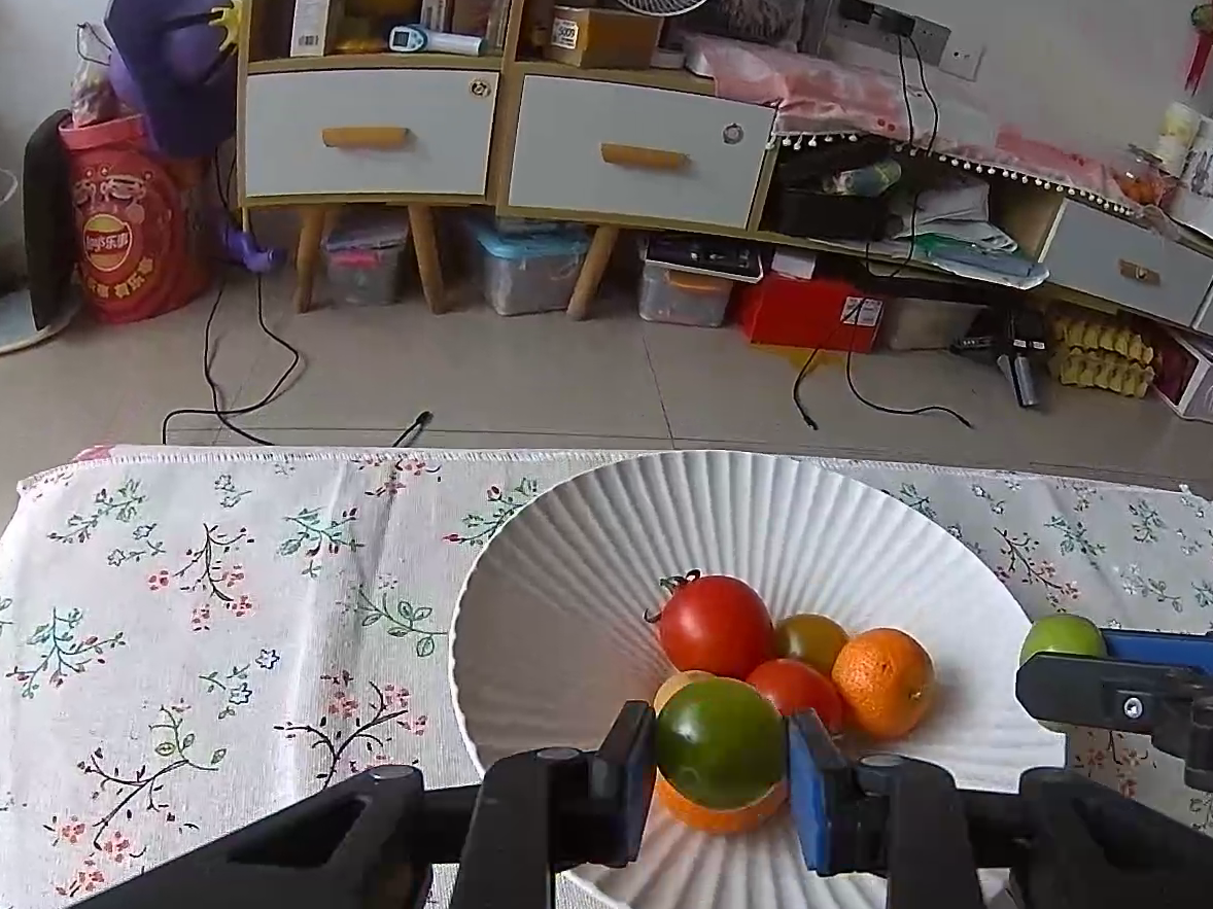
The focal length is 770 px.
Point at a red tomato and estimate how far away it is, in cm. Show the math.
Position in the image: (717, 626)
Edges: (656, 616), (777, 634)
Apparent size = √((777 − 656)² + (634 − 616)²) = 122 px
Physical size ≈ 4.2 cm
Distance = focal length × physical size / apparent size = 770 × 4.2 / 122 = 26.5 cm
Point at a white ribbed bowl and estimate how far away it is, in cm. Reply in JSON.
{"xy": [742, 513], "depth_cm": 31.0}
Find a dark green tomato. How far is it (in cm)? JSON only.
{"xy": [719, 741], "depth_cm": 14.7}
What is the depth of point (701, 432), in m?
0.999
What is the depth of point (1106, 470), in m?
1.213
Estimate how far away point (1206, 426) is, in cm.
151.0
